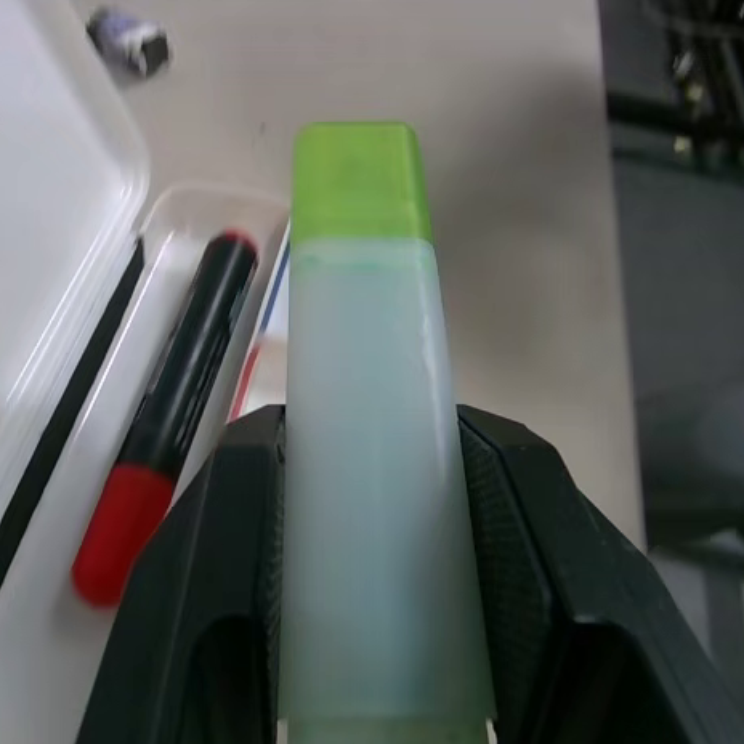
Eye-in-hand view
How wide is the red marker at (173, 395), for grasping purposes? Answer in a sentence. The red marker at (173, 395) is approximately 1.8 centimetres in width.
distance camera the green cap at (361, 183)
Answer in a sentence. From the look of it, the green cap at (361, 183) is 11.3 centimetres from the camera.
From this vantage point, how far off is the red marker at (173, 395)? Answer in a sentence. Relative to the camera, the red marker at (173, 395) sits at a depth of 18.7 centimetres.
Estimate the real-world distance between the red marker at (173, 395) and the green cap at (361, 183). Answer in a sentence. The red marker at (173, 395) and the green cap at (361, 183) sit about 9.8 centimetres from each other.
